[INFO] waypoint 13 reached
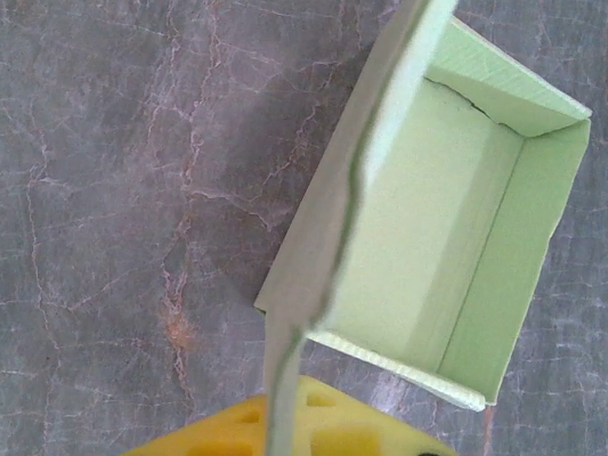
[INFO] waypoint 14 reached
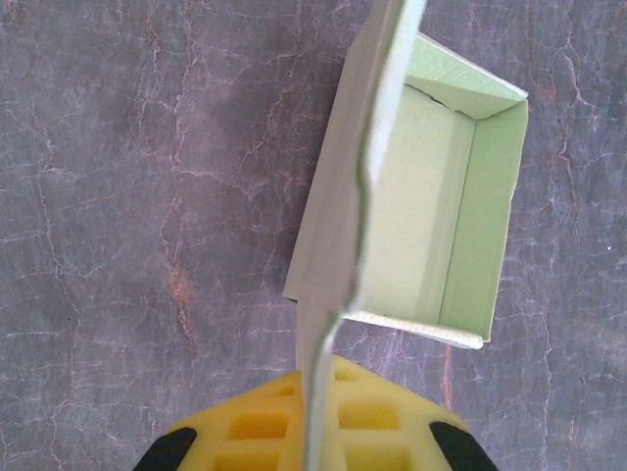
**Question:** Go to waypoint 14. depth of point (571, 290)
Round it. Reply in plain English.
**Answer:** The depth is 28 centimetres.

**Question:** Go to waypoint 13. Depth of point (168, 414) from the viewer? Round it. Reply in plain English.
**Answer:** Maybe 19 centimetres.

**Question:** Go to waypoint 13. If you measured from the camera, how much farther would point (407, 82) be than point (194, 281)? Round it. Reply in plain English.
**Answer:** About 3 centimetres.

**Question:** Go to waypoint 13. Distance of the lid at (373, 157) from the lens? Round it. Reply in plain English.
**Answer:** 22 centimetres.

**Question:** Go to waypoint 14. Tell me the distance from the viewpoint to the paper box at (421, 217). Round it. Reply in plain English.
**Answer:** 24 centimetres or so.

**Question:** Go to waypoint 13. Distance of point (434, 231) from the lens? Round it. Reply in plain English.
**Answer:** About 23 centimetres.

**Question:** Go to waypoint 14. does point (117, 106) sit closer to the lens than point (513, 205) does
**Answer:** Yes.

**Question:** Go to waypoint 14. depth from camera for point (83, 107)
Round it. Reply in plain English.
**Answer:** The depth is 19 centimetres.

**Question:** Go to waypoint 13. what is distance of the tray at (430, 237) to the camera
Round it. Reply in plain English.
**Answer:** Depth: 23 centimetres.

